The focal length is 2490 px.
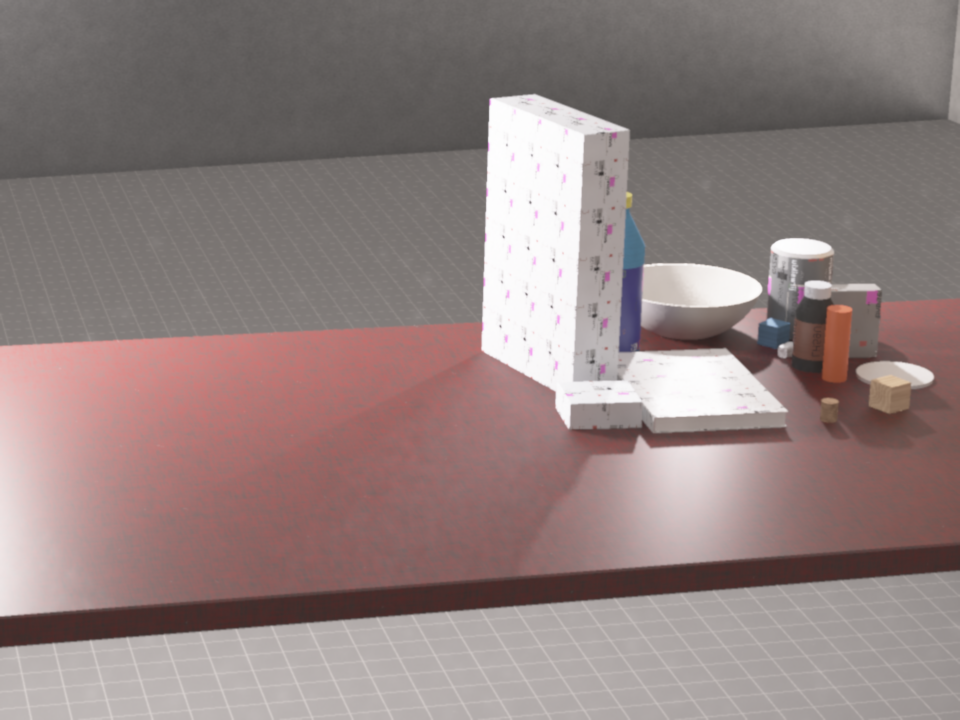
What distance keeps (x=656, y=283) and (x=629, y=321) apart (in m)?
0.22

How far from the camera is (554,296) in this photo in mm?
2736

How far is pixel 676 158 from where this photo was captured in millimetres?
6567

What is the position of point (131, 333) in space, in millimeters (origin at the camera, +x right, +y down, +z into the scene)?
(-700, -53, 4994)

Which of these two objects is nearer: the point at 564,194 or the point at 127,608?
the point at 127,608

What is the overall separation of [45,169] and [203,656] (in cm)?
282.7

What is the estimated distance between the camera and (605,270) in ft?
8.88

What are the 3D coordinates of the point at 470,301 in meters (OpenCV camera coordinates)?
(-0.020, -0.124, 5.277)

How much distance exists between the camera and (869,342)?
2.91 m

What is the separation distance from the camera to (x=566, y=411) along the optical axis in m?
2.65

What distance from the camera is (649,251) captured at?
224.21 inches

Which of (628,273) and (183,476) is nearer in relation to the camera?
(183,476)

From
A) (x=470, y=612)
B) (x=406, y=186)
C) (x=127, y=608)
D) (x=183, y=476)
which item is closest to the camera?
(x=127, y=608)

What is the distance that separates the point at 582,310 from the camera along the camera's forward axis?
2.71 m

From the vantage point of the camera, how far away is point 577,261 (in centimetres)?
268.6

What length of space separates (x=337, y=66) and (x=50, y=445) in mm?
3917

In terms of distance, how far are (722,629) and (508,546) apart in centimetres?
144.4
